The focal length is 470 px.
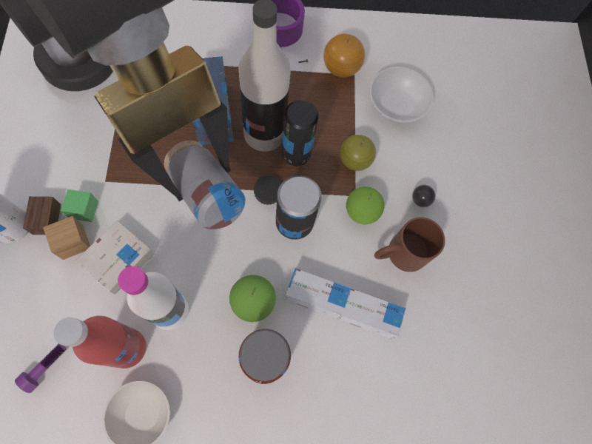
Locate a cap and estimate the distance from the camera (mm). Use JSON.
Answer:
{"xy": [266, 189], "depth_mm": 815}

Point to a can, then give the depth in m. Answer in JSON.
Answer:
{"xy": [297, 206], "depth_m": 0.693}

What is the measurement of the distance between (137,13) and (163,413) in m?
0.541

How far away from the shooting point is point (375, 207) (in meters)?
0.773

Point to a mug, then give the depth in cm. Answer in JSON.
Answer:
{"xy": [417, 242], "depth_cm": 81.2}

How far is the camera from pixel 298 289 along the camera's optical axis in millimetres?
737

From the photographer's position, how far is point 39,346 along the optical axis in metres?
0.722

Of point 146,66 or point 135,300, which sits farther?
point 135,300

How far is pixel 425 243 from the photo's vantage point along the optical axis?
80.8cm

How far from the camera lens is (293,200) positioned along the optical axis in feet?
2.284

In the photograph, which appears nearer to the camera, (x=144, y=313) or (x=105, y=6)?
(x=105, y=6)

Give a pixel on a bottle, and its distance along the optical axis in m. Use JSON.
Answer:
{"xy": [153, 297], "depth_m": 0.585}

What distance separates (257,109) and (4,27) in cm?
138.5

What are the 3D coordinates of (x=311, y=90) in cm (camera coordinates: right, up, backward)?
(3.0, 25.0, -90.3)

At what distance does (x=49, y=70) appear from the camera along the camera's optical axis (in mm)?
842

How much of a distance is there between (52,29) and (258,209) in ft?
1.513

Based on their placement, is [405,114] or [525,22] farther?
[525,22]

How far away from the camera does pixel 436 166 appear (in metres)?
0.868

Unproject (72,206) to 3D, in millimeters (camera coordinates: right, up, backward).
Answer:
(-357, 24, -758)

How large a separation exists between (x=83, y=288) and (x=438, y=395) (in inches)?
22.98

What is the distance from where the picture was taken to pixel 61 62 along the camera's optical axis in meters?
0.835
